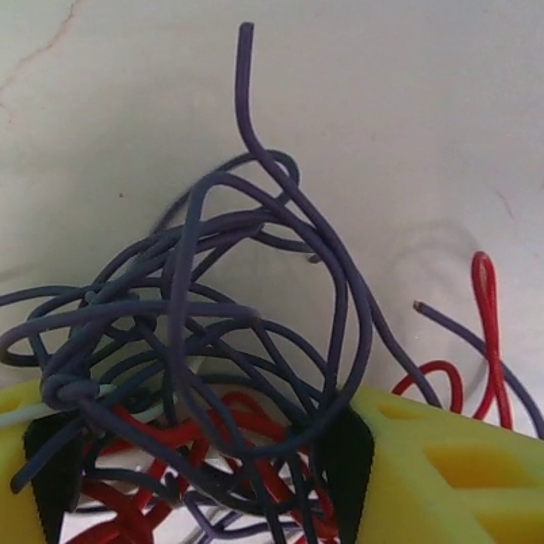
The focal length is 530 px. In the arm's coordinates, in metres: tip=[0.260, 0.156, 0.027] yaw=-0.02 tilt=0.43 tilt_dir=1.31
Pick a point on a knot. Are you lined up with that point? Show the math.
Knot: pixel (64, 389)
Spot straight below the gripper: (202, 409)
Gap right in the picture: about -0.022 m
Gap up in the picture: about 0.009 m
Picture right, in the arm's axes = (cos(yaw), sin(yaw)) = (cos(-0.02), sin(-0.02)) = (1.000, -0.020)
Picture up, in the arm's axes = (-sin(yaw), cos(yaw)) = (0.020, 1.000)
Move = gap right * picture right + gap up * picture up = -0.022 * (1.000, -0.020) + 0.009 * (0.020, 1.000) = (-0.022, 0.009) m
Goal = tip + move = (0.260, 0.156) + (-0.022, 0.009) = (0.238, 0.165) m
Length of the move = sqrt((-0.022)^2 + 0.009^2) = 0.024 m
Lined up (within 0.02 m)? 0.024 >= 0.02, so no
